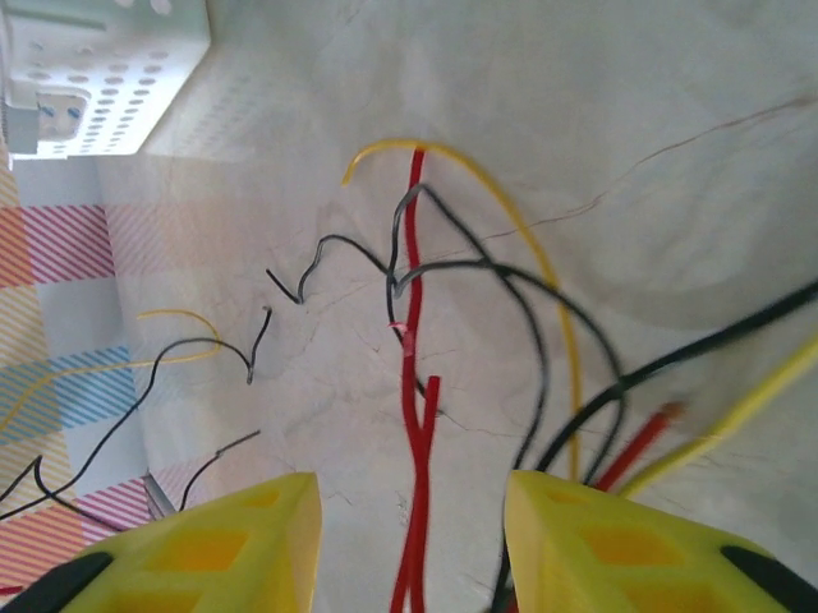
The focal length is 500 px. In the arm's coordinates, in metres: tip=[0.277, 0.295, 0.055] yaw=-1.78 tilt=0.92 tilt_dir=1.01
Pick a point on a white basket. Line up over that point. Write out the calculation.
White basket: at (100, 67)
Where the gripper would land: (555, 430)
Offset right in the picture ~ -0.215 m
Offset up in the picture ~ 0.122 m
Picture right, in the arm's axes = (cos(yaw), sin(yaw)) = (cos(-1.78), sin(-1.78)) = (-0.208, -0.978)
Picture up, in the arm's axes = (-sin(yaw), cos(yaw)) = (0.978, -0.208)
Move = offset right * picture right + offset up * picture up = -0.215 * (-0.208, -0.978) + 0.122 * (0.978, -0.208) = (0.164, 0.185) m
Goal = tip + move = (0.277, 0.295) + (0.164, 0.185) = (0.441, 0.480) m
Distance to move = sqrt(0.164**2 + 0.185**2) = 0.247 m
Already lined up (within 0.02 m)? 0.247 >= 0.02, so no
